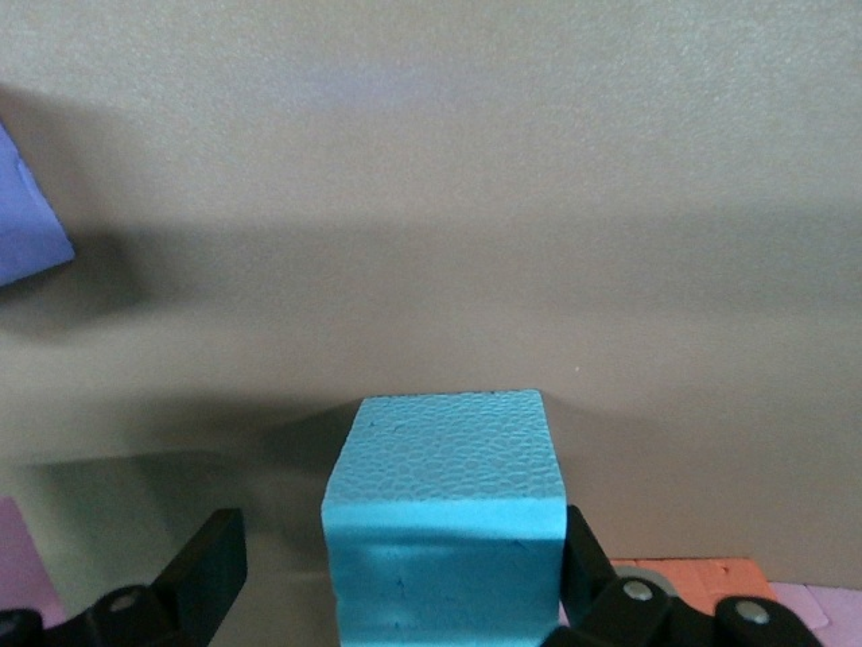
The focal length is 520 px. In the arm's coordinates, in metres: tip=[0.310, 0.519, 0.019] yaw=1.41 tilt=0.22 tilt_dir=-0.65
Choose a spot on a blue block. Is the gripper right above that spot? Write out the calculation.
Blue block: pixel (445, 502)
Going straight down, the gripper lands at: (399, 515)
Gap right in the picture ≈ 0.016 m
Gap up in the picture ≈ 0.031 m
Picture right, in the arm's axes = (cos(yaw), sin(yaw)) = (cos(1.41), sin(1.41)) = (0.160, 0.987)
Picture up, in the arm's axes = (-sin(yaw), cos(yaw)) = (-0.987, 0.160)
Move = gap right · picture right + gap up · picture up = 0.016 · (0.160, 0.987) + 0.031 · (-0.987, 0.160) = (-0.028, 0.021) m
Target = tip + move = (0.310, 0.519) + (-0.028, 0.021) = (0.282, 0.540) m
Length of the move = √((-0.028)² + 0.021²) = 0.035 m
Lined up (within 0.02 m)? 0.035 ≥ 0.02, so no
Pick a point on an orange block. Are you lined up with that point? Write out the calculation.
Orange block: pixel (702, 580)
Going straight down, the gripper lands at: (399, 515)
Gap right in the picture ≈ 0.103 m
Gap up in the picture ≈ -0.035 m
Picture right, in the arm's axes = (cos(yaw), sin(yaw)) = (cos(1.41), sin(1.41)) = (0.160, 0.987)
Picture up, in the arm's axes = (-sin(yaw), cos(yaw)) = (-0.987, 0.160)
Move = gap right · picture right + gap up · picture up = 0.103 · (0.160, 0.987) + (-0.035) · (-0.987, 0.160) = (0.051, 0.096) m
Target = tip + move = (0.310, 0.519) + (0.051, 0.096) = (0.361, 0.615) m
Length of the move = √(0.051² + 0.096²) = 0.109 m
Lined up (within 0.02 m)? 0.109 ≥ 0.02, so no
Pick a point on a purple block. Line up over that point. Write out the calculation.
Purple block: pixel (24, 582)
Going straight down, the gripper lands at: (399, 515)
Gap right in the picture ≈ -0.165 m
Gap up in the picture ≈ -0.061 m
Picture right, in the arm's axes = (cos(yaw), sin(yaw)) = (cos(1.41), sin(1.41)) = (0.160, 0.987)
Picture up, in the arm's axes = (-sin(yaw), cos(yaw)) = (-0.987, 0.160)
Move = gap right · picture right + gap up · picture up = -0.165 · (0.160, 0.987) + (-0.061) · (-0.987, 0.160) = (0.034, -0.173) m
Target = tip + move = (0.310, 0.519) + (0.034, -0.173) = (0.344, 0.346) m
Length of the move = √(0.034² + (-0.173)²) = 0.176 m
Lined up to begin with (within 0.02 m)? 0.176 ≥ 0.02, so no
